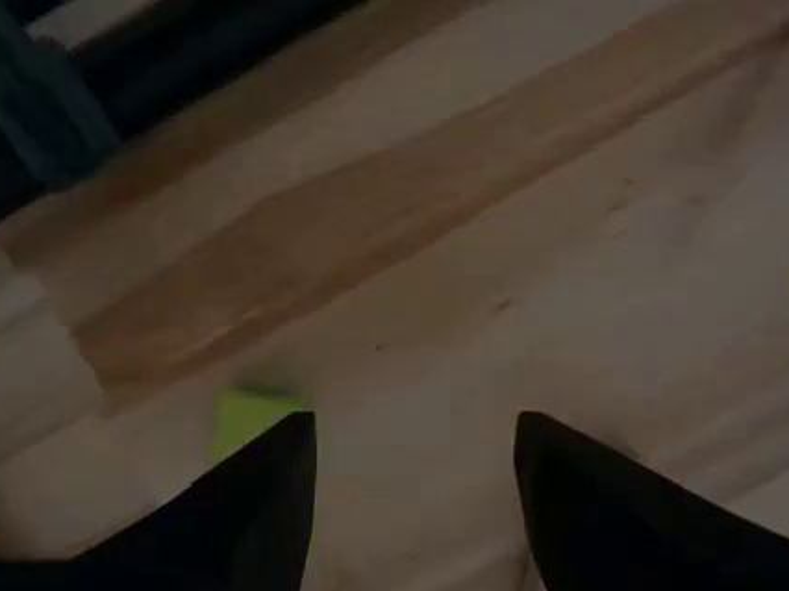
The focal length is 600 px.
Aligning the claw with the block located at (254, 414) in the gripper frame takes 4.3 centimeters left and 2.7 centimeters down.
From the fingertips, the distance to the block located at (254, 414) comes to 8.2 centimeters.
